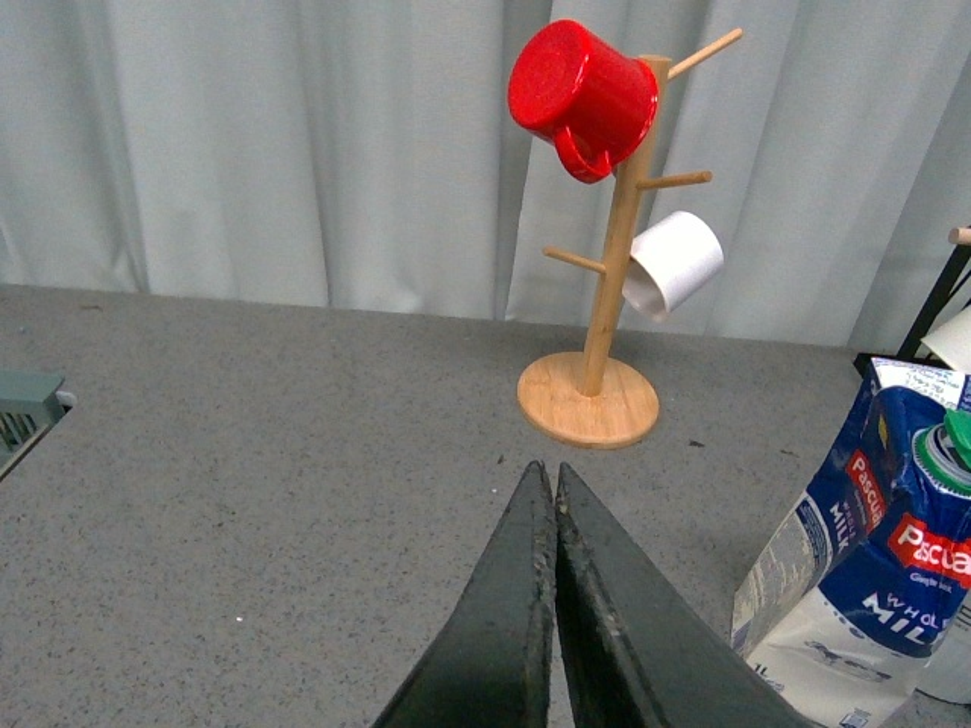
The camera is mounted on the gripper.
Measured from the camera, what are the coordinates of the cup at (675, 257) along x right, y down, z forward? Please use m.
[0.150, -0.091, 0.474]

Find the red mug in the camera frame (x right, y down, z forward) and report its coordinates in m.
[0.058, -0.161, 0.352]

